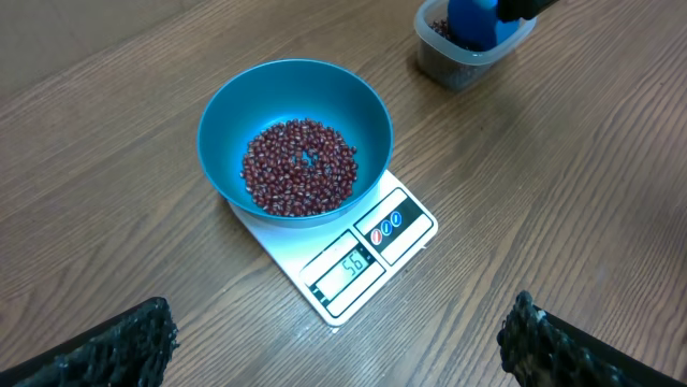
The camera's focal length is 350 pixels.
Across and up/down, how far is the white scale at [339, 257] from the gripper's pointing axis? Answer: left: 0.5 centimetres, down: 13.1 centimetres
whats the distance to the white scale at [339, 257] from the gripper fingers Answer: 24.4 centimetres
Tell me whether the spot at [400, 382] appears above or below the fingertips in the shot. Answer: below
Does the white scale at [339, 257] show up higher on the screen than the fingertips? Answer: yes
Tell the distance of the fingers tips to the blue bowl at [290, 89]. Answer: 30.3 centimetres
